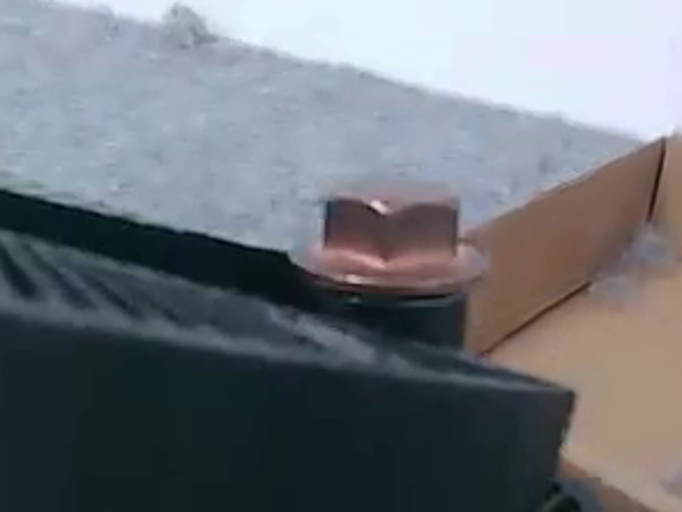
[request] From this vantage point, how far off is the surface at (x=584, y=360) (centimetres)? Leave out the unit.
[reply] 29
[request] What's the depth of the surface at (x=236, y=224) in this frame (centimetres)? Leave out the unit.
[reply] 37
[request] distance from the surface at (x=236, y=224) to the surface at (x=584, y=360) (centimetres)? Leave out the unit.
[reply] 14
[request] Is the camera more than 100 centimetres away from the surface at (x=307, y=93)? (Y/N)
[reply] N
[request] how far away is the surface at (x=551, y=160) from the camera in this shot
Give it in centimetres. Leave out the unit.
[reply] 43
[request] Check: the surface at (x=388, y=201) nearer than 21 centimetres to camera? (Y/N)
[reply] Y
